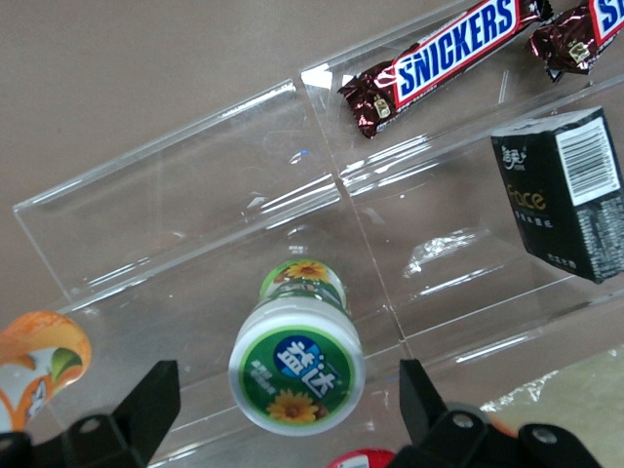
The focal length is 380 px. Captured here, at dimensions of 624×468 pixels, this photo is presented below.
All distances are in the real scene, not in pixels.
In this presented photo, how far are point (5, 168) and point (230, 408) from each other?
0.910ft

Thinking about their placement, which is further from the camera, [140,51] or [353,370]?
[140,51]

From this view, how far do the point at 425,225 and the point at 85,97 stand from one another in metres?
0.29

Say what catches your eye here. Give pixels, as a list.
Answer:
- clear acrylic stepped shelf [194,186]

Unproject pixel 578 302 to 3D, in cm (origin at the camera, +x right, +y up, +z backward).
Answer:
(22.2, -5.8, -31.5)

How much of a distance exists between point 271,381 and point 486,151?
0.24 metres

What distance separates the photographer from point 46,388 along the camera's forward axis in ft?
0.65

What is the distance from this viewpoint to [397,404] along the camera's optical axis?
0.33 m

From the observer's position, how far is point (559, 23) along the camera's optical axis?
23.6 centimetres

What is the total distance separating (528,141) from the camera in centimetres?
16.8

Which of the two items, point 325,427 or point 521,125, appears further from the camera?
point 521,125

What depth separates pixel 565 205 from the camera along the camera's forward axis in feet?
0.54

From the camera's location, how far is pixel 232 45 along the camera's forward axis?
284 mm

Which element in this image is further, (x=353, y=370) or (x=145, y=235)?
(x=145, y=235)

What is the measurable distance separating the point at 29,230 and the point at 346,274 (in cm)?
26.9

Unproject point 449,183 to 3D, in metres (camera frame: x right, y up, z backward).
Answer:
(0.107, 0.041, -0.300)

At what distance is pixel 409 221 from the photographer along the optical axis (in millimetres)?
306

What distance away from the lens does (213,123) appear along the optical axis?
295 millimetres
